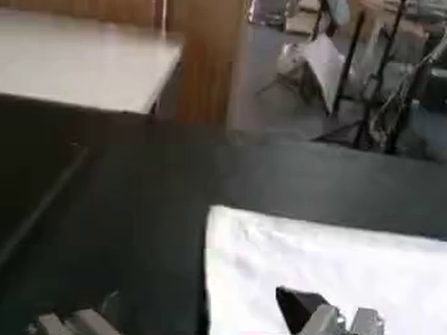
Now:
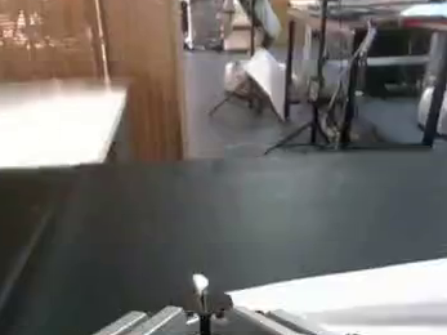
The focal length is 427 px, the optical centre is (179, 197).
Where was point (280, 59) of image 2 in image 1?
[341, 51]
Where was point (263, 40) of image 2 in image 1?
[328, 27]
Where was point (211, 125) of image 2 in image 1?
[256, 104]
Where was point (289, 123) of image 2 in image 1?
[336, 118]
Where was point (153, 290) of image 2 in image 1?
[175, 252]
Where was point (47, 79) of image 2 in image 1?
[103, 21]
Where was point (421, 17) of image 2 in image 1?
out of view
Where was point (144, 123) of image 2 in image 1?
[192, 85]
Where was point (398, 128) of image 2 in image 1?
out of view
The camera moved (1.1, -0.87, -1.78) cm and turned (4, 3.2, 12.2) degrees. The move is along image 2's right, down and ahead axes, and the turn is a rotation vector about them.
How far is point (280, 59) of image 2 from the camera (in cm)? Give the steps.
Match in image 1: (341, 51)
Lens distortion: small
Without the rotation = (341, 51) rotated by (-4, -3.2, -12.2) degrees = (281, 59)
Parallax in x = 281 - 280 = 1 px, too small to triangulate
Depth ≈ 380.4 cm
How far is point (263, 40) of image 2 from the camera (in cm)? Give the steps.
Match in image 1: (328, 27)
Lens distortion: small
Without the rotation = (328, 27) rotated by (-4, -3.2, -12.2) degrees = (264, 39)
Parallax in x = 264 - 263 = 1 px, too small to triangulate
Depth ≈ 387.2 cm
